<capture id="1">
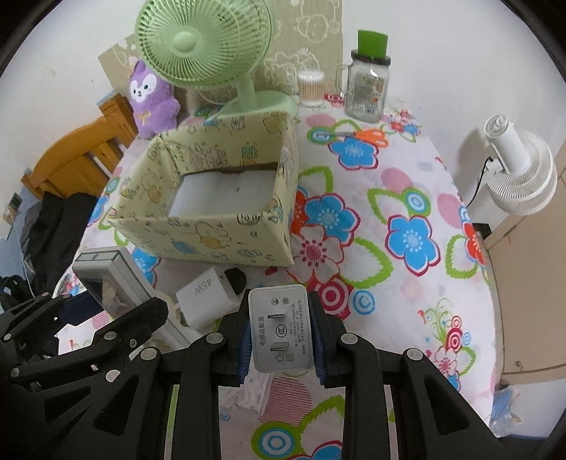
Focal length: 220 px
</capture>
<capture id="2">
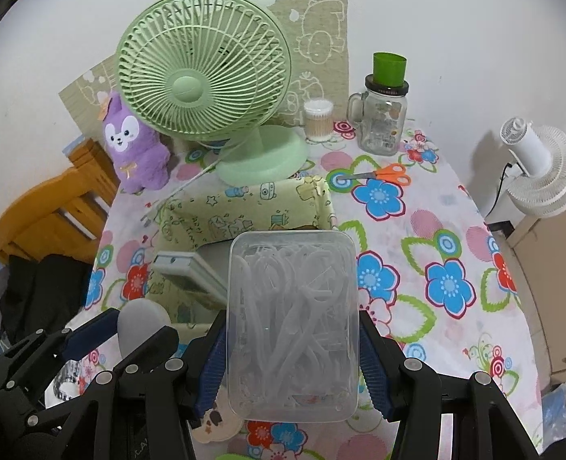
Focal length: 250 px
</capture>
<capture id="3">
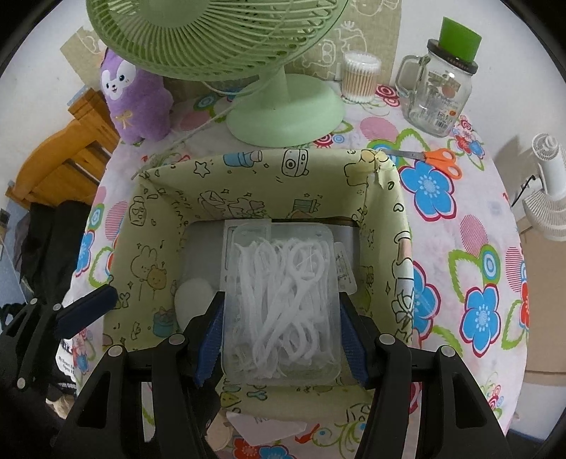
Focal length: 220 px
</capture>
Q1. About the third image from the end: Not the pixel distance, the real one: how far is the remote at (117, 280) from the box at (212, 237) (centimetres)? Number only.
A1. 10

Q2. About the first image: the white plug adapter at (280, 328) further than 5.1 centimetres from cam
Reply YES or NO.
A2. YES

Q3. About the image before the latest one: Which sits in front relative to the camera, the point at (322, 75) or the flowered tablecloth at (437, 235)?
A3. flowered tablecloth at (437, 235)

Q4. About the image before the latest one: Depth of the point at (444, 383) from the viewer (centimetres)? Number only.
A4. 6

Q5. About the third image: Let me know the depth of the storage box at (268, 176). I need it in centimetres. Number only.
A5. 15

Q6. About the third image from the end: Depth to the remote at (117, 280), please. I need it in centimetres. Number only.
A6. 9

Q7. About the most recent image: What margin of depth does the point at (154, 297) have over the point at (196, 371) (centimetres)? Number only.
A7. 10

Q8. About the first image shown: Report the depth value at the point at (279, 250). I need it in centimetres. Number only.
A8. 19

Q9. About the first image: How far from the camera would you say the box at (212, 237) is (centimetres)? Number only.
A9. 18

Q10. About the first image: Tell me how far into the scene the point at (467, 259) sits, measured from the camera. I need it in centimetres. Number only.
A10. 22

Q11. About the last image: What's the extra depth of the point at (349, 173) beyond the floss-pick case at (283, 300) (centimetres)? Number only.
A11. 3

